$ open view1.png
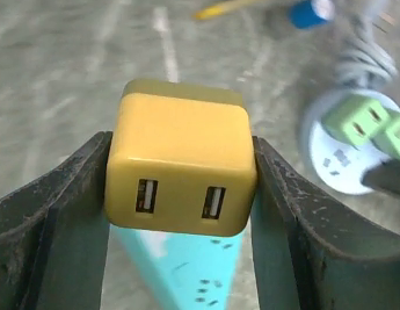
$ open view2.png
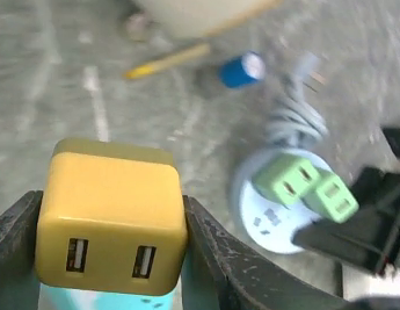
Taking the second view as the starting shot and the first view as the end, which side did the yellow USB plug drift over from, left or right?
left
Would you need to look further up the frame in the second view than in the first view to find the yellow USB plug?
no
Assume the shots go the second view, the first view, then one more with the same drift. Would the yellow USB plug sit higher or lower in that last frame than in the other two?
higher
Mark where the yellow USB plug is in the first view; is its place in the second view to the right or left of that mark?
left
